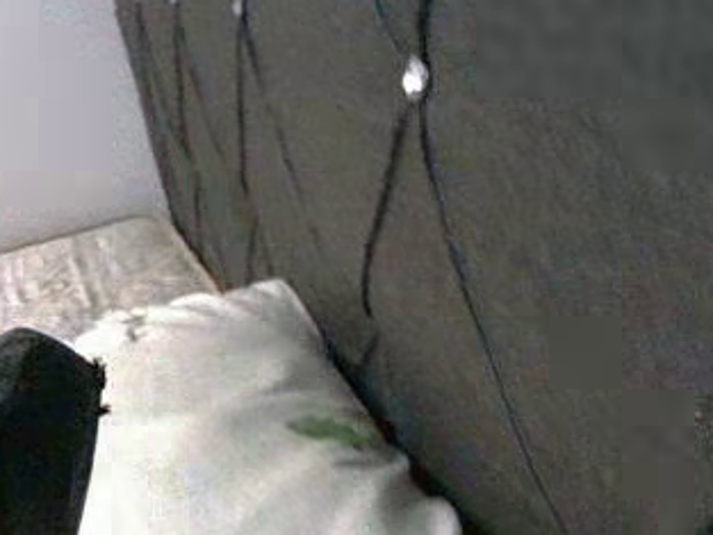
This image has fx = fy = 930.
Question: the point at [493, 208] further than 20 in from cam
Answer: No.

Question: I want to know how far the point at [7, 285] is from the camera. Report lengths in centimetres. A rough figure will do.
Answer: 122 cm.

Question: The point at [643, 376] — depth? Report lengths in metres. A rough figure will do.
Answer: 0.27 m.

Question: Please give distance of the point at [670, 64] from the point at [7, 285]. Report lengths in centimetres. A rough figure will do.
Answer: 114 cm.

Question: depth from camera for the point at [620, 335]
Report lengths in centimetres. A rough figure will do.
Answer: 27 cm.

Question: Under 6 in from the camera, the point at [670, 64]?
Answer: No.

